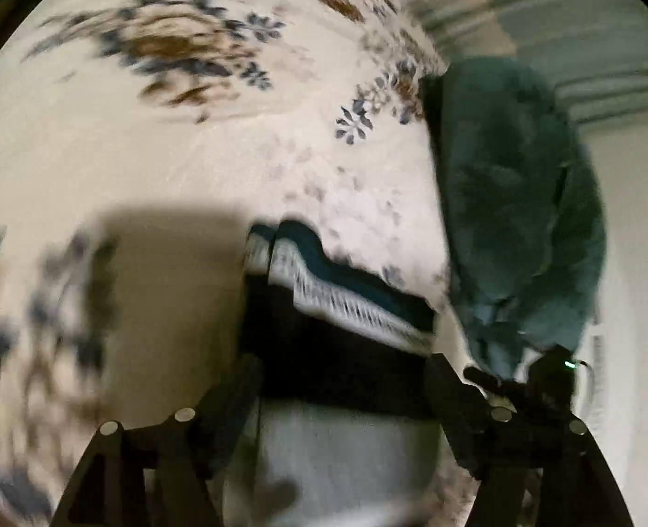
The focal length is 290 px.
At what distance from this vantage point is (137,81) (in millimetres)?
156

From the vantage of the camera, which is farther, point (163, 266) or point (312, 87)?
point (312, 87)

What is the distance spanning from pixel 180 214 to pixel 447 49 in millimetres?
1179

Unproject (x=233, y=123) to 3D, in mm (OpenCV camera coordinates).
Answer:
(-81, -126, 223)

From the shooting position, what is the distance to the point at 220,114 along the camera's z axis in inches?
8.40

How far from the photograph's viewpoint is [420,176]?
432mm

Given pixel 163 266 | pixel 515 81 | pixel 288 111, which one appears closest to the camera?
pixel 163 266

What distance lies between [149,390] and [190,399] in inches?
1.34

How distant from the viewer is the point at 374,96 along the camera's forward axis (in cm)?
38.2

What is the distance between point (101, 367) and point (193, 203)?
13.5cm

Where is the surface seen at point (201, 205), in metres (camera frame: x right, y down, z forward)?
(-0.092, -0.045, 0.197)

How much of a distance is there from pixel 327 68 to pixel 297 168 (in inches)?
6.91

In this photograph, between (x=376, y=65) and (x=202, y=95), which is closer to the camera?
(x=202, y=95)

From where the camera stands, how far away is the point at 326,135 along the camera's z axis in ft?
1.006

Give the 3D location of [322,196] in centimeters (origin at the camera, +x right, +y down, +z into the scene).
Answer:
(-0.2, -7.0, 29.0)

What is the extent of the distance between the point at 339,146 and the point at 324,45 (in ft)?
0.563

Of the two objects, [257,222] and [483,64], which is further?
[483,64]

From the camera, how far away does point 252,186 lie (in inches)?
9.13

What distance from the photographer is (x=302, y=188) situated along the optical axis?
0.272 metres

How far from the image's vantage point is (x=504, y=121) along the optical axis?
0.396 metres

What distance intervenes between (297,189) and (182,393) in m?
0.206

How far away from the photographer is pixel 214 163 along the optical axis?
8.16 inches

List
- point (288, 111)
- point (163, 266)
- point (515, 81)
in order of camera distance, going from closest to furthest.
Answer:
point (163, 266) → point (288, 111) → point (515, 81)
